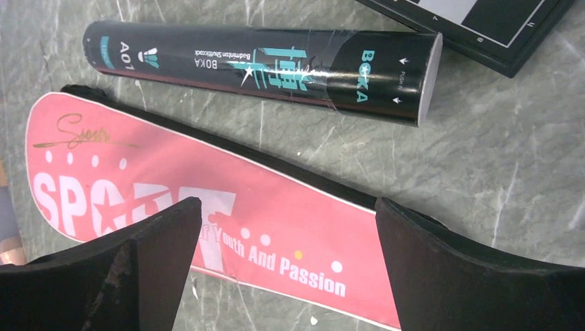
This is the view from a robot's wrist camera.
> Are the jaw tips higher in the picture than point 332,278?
Yes.
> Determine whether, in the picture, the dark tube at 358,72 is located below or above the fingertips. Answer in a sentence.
The dark tube at 358,72 appears above the fingertips in the picture.
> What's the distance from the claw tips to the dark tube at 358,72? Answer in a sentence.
Distance is 11.3 centimeters.
